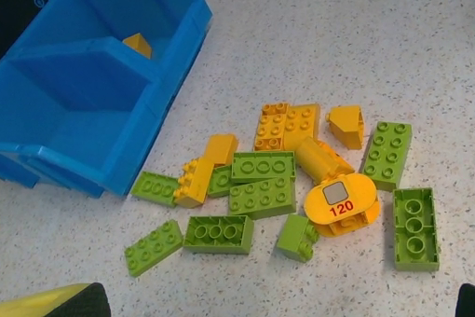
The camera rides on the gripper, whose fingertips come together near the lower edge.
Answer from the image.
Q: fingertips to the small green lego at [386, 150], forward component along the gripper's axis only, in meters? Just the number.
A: 0.238
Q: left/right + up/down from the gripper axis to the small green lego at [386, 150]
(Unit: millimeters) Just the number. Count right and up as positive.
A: [+95, -61]
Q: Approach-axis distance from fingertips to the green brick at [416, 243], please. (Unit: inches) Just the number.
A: 6.5
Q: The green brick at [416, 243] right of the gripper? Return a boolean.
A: True
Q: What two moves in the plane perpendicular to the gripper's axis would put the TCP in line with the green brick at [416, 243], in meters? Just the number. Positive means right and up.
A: [+0.107, -0.109]
